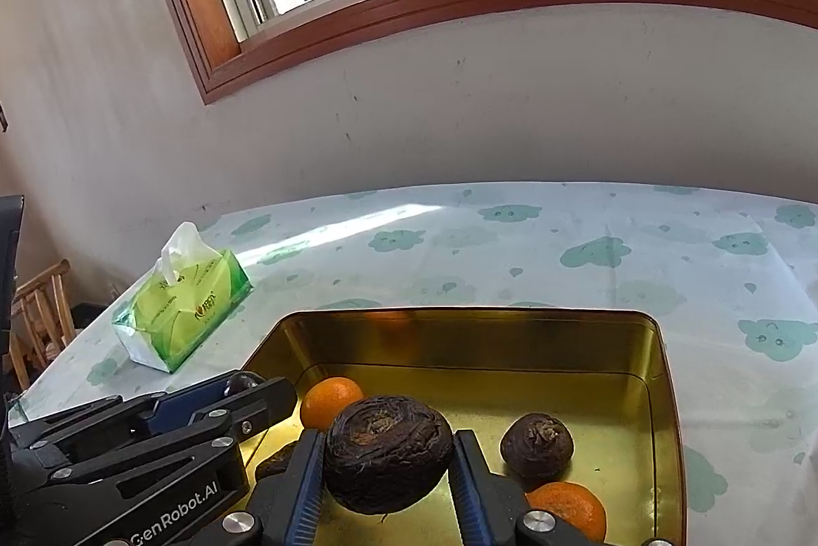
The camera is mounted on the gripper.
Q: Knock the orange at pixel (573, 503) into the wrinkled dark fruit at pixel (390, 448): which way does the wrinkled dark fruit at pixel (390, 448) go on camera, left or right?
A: Left
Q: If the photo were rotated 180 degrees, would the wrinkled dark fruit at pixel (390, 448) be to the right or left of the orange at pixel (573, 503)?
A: Right
